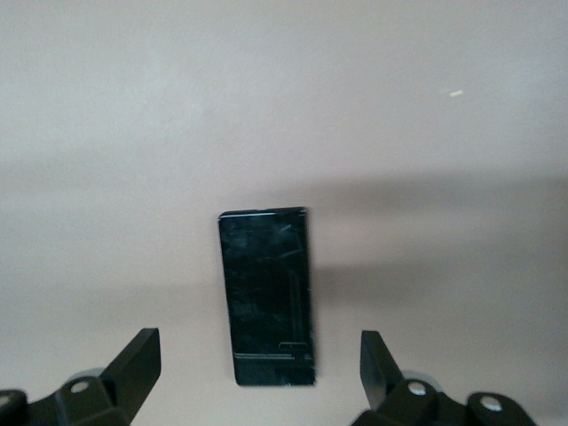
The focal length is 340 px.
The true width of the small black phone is 69 millimeters.
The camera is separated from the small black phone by 277 millimeters.
